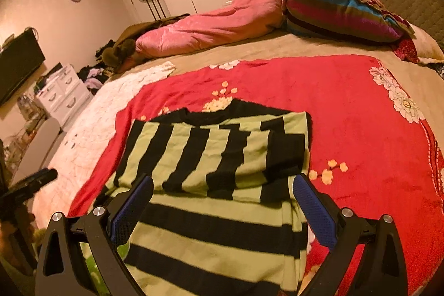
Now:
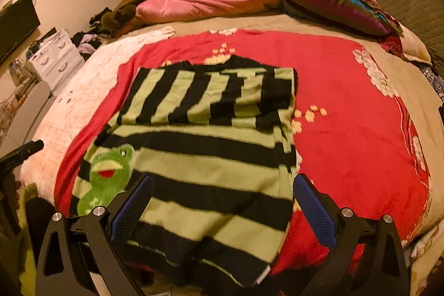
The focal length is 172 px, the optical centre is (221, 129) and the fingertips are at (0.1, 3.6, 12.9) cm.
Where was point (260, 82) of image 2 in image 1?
[265, 142]
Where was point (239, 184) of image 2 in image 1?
[238, 273]
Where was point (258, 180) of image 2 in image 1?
[260, 269]
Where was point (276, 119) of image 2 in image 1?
[284, 195]
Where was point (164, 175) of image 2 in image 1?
[161, 252]
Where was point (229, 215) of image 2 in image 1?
out of view
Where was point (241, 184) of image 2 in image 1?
[241, 273]
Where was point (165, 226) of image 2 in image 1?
out of view
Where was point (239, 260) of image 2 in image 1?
out of view
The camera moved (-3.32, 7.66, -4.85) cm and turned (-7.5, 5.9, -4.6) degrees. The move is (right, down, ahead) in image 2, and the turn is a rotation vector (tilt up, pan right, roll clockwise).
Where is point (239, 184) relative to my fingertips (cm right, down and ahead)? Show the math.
In image 1: (238, 273)
Lens distortion: too large to triangulate
Depth by eye ≈ 21.9 cm
Right of the camera ≈ 2.3 cm
Down from the camera ≈ 7.3 cm
From the fingertips = (right, down, depth) − fingertips = (2.3, 7.3, 21.9) − (0.1, 3.6, 12.9) = (2.2, 3.7, 9.0) cm
Between the fingers? no
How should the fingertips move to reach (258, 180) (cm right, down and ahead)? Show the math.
In image 1: (260, 269)
Lens distortion: too large to triangulate
Depth by eye ≈ 21.7 cm
Right of the camera ≈ 5.0 cm
Down from the camera ≈ 6.8 cm
From the fingertips = (right, down, depth) − fingertips = (5.0, 6.8, 21.7) − (0.1, 3.6, 12.9) = (4.9, 3.2, 8.8) cm
Between the fingers? no
